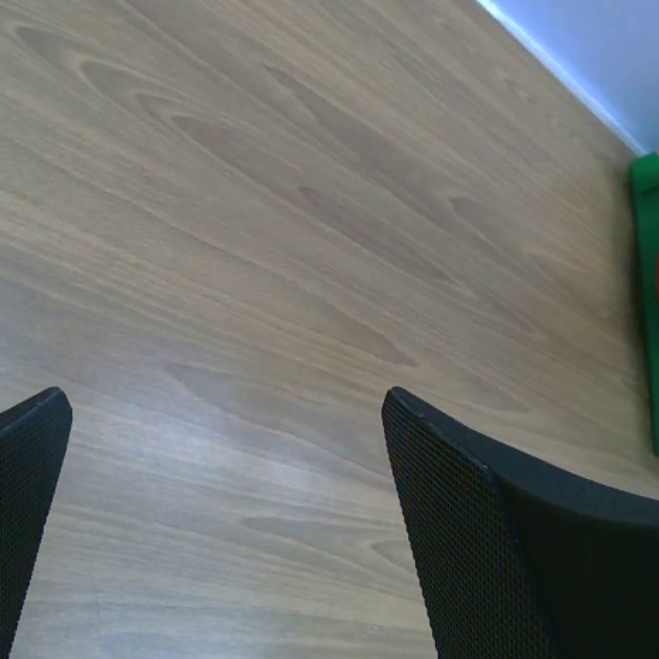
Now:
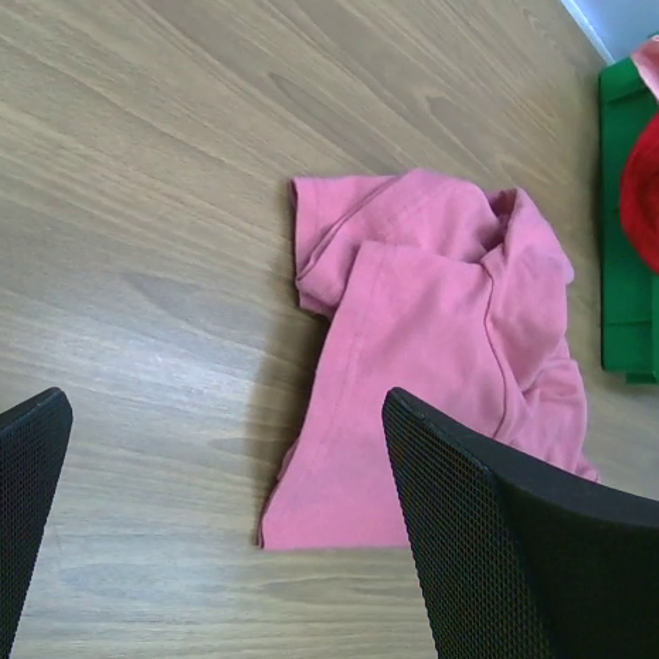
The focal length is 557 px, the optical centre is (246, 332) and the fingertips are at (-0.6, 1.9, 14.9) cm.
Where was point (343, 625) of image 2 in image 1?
out of view
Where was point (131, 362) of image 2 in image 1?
[169, 443]
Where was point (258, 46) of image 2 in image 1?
[289, 164]
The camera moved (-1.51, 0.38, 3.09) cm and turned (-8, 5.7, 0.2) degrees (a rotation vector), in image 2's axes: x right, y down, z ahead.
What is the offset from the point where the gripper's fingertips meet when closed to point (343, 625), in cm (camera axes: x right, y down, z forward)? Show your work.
Same point in image 1: out of view, so can't triangulate
Depth ≈ 33.5 cm
Right of the camera ≈ 5.9 cm
Down from the camera ≈ 17.8 cm
Offset = (right, down, depth) - fingertips = (5.9, 17.8, 33.5) - (-0.6, 1.9, 14.9) = (6.5, 15.9, 18.6) cm
Between the fingers? no
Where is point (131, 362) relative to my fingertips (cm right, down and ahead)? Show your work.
Same point in image 1: (169, 443)
Lens distortion: small
Corrected for the turn = (169, 443) rotated by (8, -5.7, -0.2) degrees = (114, 365)
Parallax in x = 114 - 131 = -17 px
Pixels from centre = 114 - 246 = -132 px
Depth = (focal length * move right - pixels from centre * move ahead) / parallax = (557 * (-1.51) - (-132) * 3.09) / (-17) = (-841.07 - (-407.88)) / (-17) = -433.19 / (-17) = 25.5 cm
Right of the camera = (x - centre x) * depth / focal length = (131 - 246) * 25.5 / 557 = -5.3 cm
Down from the camera = (y - centre y) * depth / focal length = (362 - 332) * 25.5 / 557 = 1.4 cm
Offset = (right, down, depth) - fingertips = (-5.3, 1.4, 25.5) - (-0.6, 1.9, 14.9) = (-4.7, -0.5, 10.6) cm
Between the fingers? no
